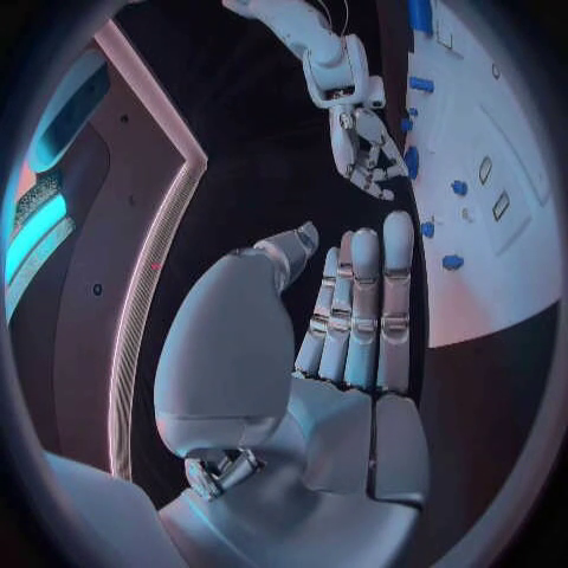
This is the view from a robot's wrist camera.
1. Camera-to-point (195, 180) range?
115.5 cm
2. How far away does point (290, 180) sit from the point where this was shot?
81.9 cm
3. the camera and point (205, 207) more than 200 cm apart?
nope
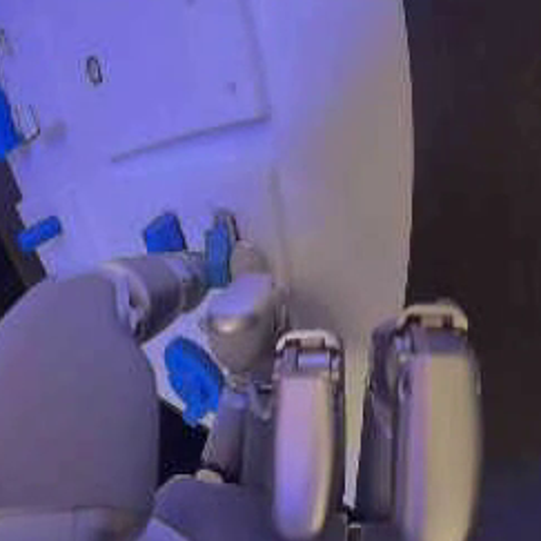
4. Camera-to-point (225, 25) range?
10.4 cm
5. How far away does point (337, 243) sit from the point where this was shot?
13.3 cm
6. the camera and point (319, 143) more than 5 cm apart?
yep
